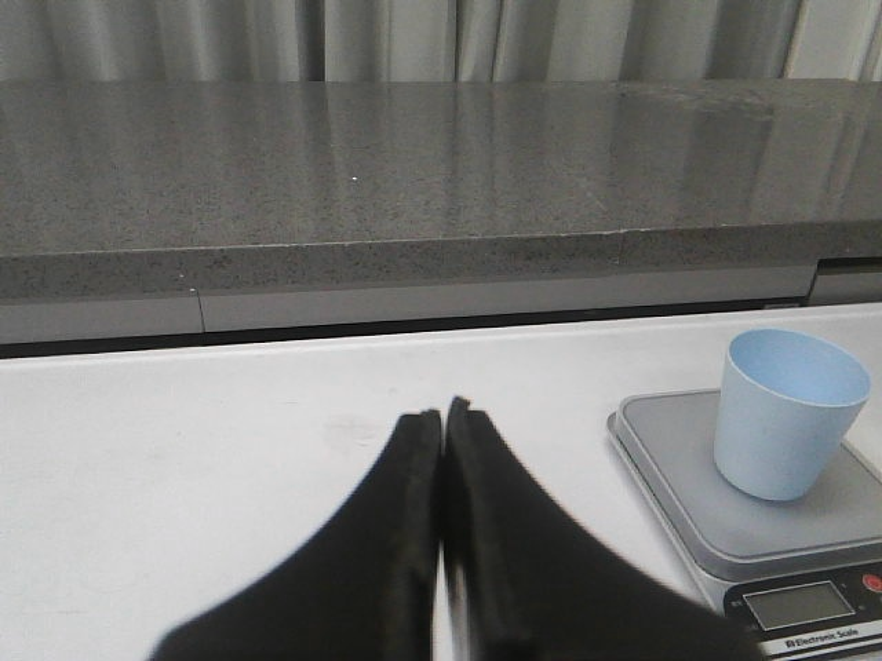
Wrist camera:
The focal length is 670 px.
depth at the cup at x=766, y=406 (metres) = 0.370
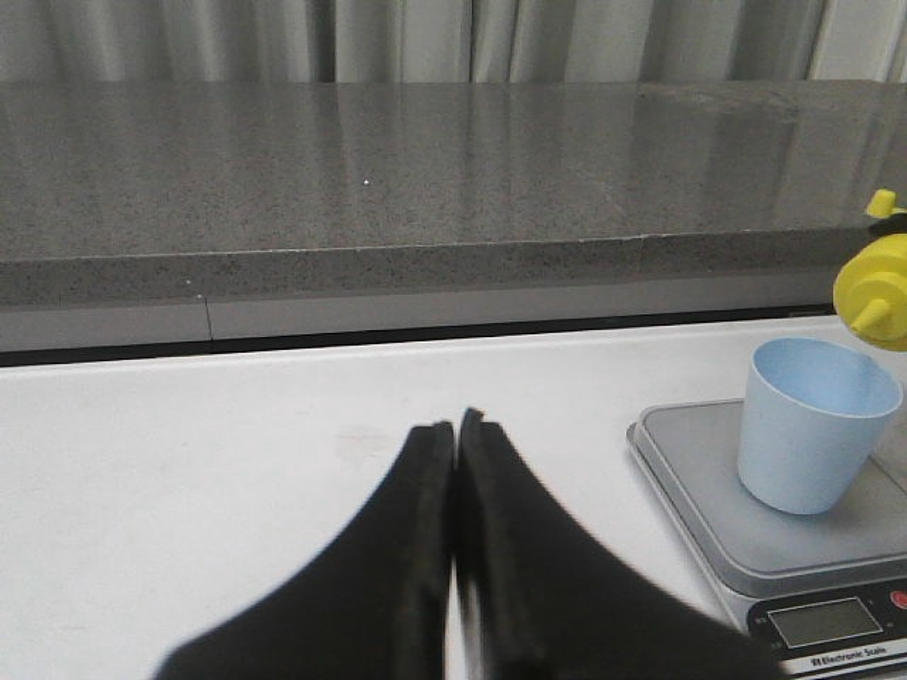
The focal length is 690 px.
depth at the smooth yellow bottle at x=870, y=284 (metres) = 0.382
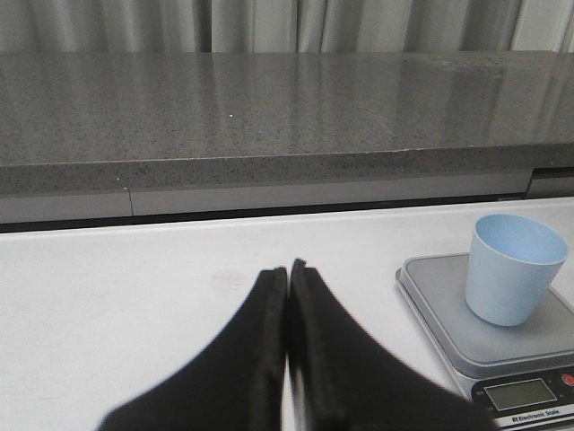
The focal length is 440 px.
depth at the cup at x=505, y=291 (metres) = 0.380
